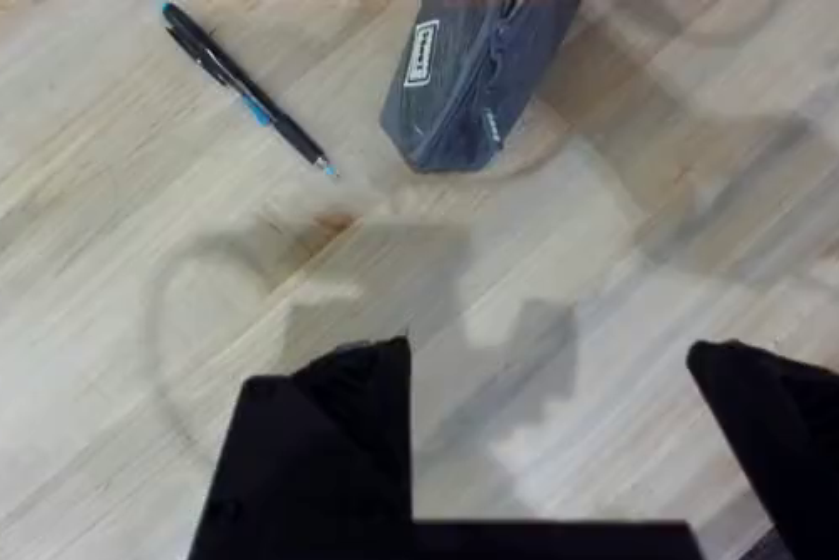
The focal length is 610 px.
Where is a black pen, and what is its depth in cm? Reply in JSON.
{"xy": [203, 49], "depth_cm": 37.1}
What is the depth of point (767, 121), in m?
0.433
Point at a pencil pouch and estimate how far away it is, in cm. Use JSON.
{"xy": [481, 47], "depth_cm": 30.9}
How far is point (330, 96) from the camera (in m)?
0.391
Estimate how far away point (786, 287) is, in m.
0.438
